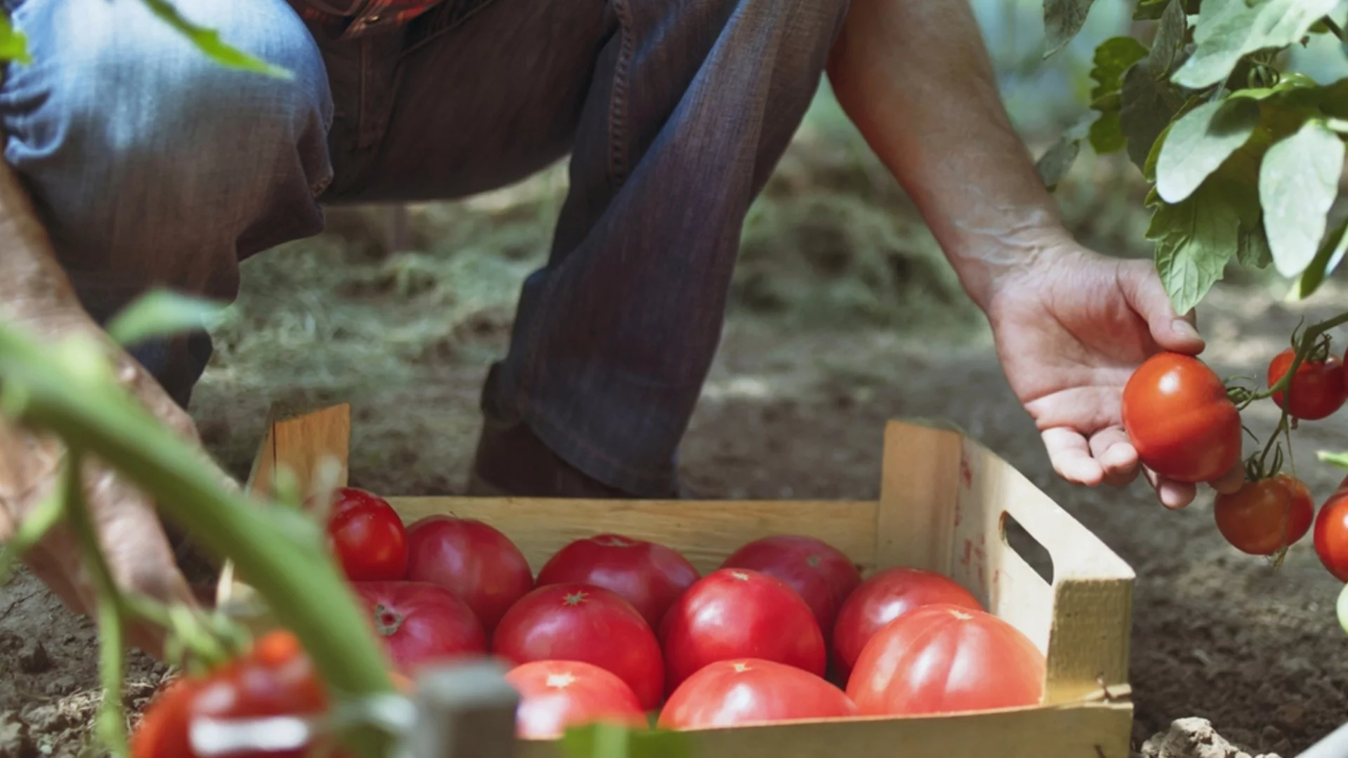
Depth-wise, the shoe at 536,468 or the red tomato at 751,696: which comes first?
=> The red tomato.
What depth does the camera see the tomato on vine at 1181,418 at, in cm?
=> 102.3 centimeters.
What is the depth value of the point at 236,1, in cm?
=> 106.8 centimeters.
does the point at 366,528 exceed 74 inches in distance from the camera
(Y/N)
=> N.
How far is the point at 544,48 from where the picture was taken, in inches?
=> 51.6 inches.
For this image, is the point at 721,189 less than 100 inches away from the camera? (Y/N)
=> Y.
